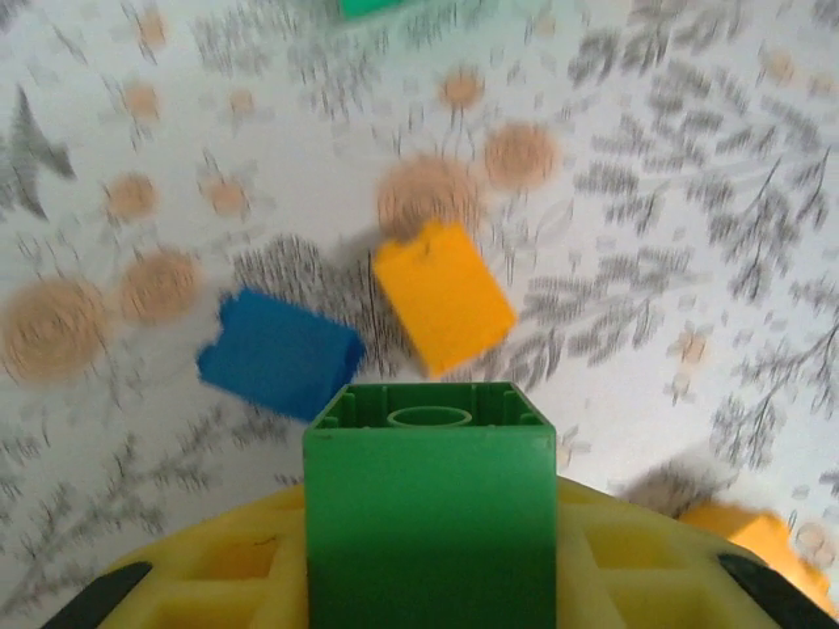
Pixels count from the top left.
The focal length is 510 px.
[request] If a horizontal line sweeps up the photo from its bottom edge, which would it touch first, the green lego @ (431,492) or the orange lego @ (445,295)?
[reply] The green lego
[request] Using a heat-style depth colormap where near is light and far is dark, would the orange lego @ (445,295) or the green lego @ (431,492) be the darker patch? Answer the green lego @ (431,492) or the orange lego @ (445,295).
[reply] The orange lego
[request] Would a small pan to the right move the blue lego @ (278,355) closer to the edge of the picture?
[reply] Yes
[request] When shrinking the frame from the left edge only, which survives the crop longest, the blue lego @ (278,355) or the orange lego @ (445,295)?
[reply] The orange lego
